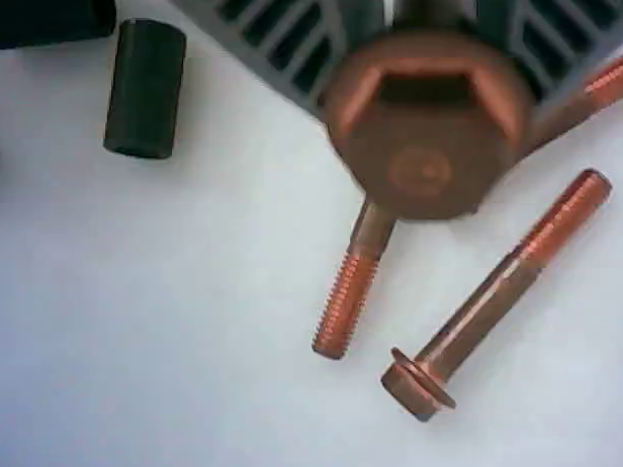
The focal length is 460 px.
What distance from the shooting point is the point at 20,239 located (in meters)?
0.236

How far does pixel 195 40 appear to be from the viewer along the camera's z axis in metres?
0.223

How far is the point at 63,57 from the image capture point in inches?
8.56

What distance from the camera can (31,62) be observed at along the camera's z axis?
0.217 m

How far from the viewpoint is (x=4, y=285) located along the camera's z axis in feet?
0.785

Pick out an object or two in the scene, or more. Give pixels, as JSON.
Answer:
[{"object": "copper bolt", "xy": [426, 124]}]

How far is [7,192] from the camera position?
0.754 feet

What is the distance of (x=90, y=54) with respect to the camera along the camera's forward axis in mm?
218
